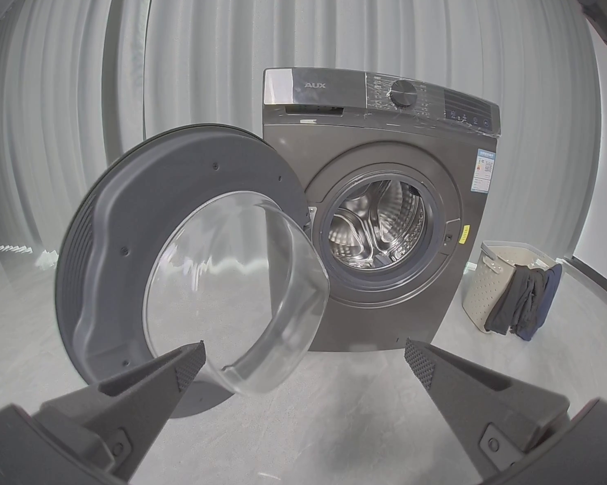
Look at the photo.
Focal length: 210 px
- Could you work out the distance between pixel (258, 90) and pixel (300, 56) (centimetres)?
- It's about 23.7 cm.
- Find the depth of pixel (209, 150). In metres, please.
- It's about 0.207 m away.
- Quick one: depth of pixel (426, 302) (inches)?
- Close to 23.7 in.
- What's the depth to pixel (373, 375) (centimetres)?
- 62.9 cm, roughly.
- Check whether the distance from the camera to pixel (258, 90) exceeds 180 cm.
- no
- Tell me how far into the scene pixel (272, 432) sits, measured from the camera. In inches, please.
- Estimated at 18.0 in.
